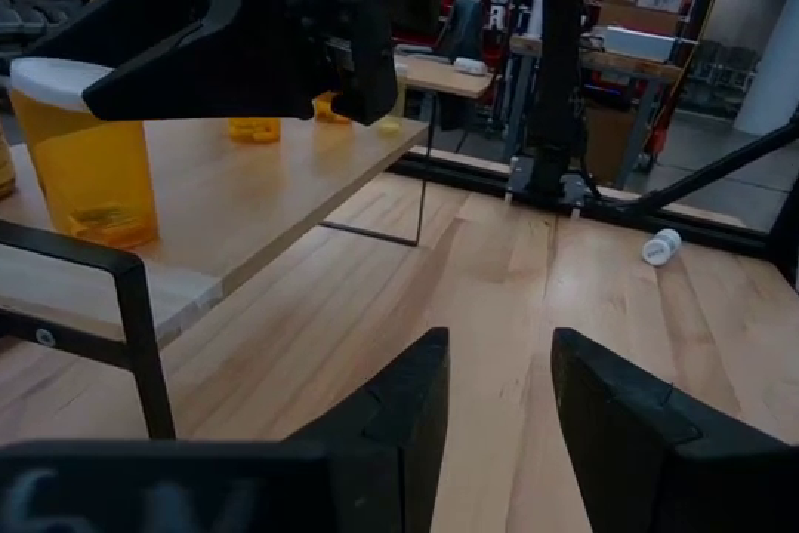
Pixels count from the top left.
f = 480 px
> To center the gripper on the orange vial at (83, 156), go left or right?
left
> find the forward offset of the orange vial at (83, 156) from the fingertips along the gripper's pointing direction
about 0.103m
